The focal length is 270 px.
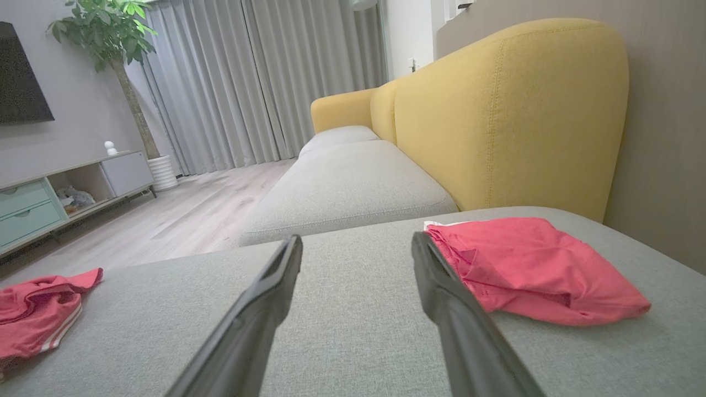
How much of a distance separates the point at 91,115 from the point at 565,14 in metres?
3.590

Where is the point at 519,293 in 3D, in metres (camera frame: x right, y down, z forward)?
(0.141, 0.062, 0.228)

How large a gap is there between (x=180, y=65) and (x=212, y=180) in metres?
1.504

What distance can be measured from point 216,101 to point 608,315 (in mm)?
4074

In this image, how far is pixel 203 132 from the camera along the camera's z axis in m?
3.546

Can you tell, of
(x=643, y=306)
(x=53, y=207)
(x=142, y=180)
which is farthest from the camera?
(x=142, y=180)

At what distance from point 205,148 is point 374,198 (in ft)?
12.128

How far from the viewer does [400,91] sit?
53.61 inches

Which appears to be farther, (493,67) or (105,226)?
(105,226)

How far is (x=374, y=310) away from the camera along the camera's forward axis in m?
0.269

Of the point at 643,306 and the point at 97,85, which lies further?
the point at 97,85

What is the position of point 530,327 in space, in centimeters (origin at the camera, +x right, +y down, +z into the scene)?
(15.2, 9.2, 22.9)

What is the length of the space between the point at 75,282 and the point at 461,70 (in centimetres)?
85.0

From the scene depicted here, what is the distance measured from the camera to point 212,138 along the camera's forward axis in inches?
140.84

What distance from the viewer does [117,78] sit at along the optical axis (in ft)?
8.767

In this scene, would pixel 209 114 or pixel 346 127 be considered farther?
pixel 209 114

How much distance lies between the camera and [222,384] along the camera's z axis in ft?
0.185

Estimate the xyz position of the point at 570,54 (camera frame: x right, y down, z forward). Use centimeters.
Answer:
(39.5, -30.4, 47.6)

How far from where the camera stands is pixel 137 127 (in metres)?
3.019

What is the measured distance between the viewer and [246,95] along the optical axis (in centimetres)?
340.1

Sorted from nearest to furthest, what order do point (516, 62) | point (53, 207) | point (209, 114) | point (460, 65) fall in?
point (516, 62), point (460, 65), point (53, 207), point (209, 114)

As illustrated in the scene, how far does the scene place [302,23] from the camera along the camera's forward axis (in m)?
3.143

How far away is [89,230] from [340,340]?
9.131ft
